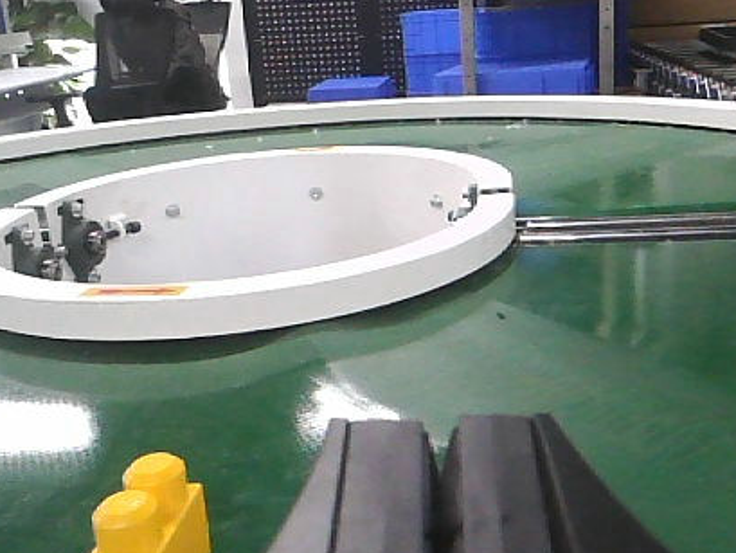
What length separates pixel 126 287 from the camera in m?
0.718

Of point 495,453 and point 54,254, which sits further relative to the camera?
point 54,254

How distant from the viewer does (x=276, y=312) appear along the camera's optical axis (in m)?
0.695

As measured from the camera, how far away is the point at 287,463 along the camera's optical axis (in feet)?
1.677

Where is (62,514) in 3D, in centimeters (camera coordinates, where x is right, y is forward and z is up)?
(-15.7, 48.5, -12.3)

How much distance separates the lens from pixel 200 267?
1.236 metres

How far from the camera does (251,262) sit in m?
1.268

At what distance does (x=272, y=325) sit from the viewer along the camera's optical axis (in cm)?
69.5

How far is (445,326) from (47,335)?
307 mm

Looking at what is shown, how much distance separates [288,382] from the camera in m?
0.615

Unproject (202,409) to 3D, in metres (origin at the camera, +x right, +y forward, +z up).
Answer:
(-0.106, 0.589, -0.085)

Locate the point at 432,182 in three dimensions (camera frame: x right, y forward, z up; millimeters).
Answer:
(84, 1151, 122)

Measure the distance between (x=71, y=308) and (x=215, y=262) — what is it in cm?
54.3

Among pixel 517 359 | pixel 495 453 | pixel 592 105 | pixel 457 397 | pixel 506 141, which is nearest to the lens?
pixel 495 453

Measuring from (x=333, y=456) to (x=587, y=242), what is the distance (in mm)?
787

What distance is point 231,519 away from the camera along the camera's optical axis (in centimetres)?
46.3

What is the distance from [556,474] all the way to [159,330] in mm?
615

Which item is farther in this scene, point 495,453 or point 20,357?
point 20,357

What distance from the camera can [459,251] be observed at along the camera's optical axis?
768 millimetres

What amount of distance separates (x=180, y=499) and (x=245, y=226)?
87.8 centimetres

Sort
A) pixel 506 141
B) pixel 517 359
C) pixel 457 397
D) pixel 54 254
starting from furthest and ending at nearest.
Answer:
pixel 506 141, pixel 54 254, pixel 517 359, pixel 457 397

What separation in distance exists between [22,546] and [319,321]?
0.301 m

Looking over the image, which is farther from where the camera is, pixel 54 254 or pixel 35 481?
pixel 54 254
